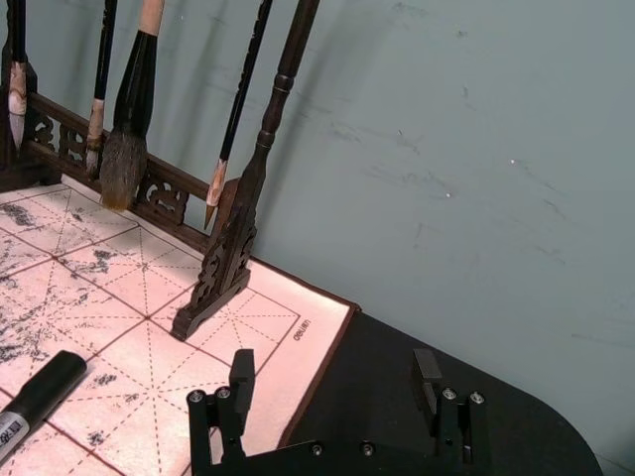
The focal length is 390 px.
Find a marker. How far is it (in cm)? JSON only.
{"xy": [63, 372], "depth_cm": 23.5}
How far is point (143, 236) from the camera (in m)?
0.410
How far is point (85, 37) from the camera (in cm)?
43.1
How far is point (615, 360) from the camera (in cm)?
38.6
